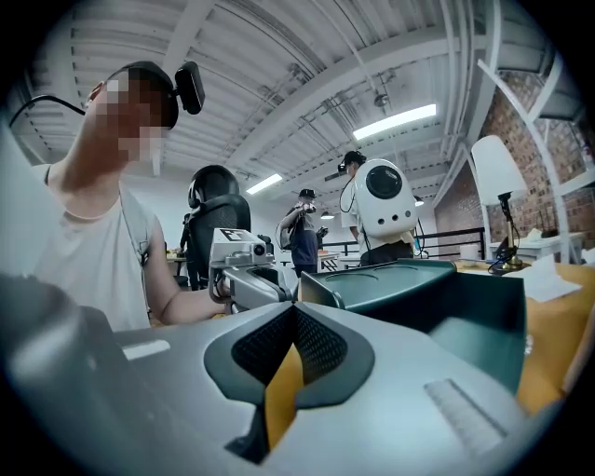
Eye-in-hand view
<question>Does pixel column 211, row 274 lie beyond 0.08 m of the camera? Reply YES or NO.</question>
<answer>YES</answer>
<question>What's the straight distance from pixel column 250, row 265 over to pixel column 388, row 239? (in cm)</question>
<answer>Just about 76.1 cm.</answer>
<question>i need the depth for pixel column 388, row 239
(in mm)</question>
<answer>The camera is 699 mm from pixel column 388, row 239.</answer>
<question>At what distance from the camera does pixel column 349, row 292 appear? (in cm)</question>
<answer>The camera is 15.4 cm from pixel column 349, row 292.</answer>
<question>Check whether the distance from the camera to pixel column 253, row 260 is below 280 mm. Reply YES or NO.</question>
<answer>YES</answer>
